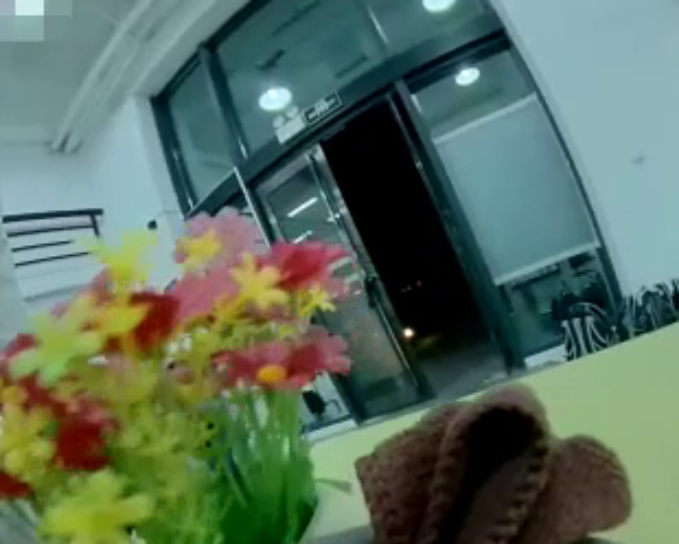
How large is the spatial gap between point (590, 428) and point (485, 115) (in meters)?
2.811

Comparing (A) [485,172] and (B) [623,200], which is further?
(A) [485,172]

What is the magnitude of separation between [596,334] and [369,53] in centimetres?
296.5

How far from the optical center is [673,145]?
1.429 metres

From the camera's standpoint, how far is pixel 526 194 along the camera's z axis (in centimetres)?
225.6

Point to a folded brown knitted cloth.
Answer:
[489, 488]

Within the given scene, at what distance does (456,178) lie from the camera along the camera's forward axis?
2.525 m

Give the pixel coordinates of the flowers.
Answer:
[150,395]

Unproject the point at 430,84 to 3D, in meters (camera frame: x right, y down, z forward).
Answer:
(0.645, -1.581, 2.643)

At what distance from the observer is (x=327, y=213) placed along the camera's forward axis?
313.5 centimetres

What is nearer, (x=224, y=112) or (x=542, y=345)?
(x=542, y=345)

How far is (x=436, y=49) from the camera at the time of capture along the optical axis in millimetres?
2437

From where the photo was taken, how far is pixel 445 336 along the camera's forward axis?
2628 millimetres

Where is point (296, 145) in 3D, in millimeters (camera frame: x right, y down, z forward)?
(-413, -1133, 3158)

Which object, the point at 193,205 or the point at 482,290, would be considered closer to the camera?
the point at 482,290

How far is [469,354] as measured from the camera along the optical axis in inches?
99.61

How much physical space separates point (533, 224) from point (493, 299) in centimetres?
65.6

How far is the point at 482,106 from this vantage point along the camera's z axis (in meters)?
2.452

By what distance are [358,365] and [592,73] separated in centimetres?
299.5
